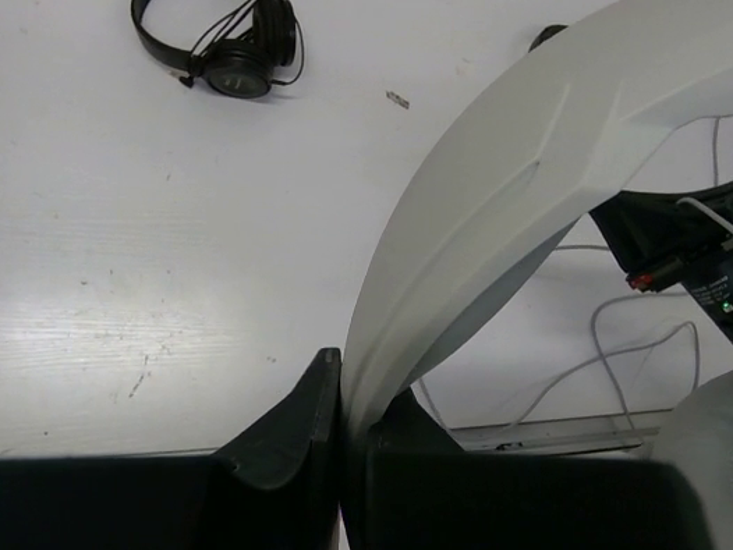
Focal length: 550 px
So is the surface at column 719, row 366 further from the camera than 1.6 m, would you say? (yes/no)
No

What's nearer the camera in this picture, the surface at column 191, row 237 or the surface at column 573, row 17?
The surface at column 191, row 237

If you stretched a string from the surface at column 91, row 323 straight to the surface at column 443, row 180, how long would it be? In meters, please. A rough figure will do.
0.50 m

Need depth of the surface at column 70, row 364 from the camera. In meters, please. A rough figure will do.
0.50 m

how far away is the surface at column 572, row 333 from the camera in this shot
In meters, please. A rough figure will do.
0.66 m

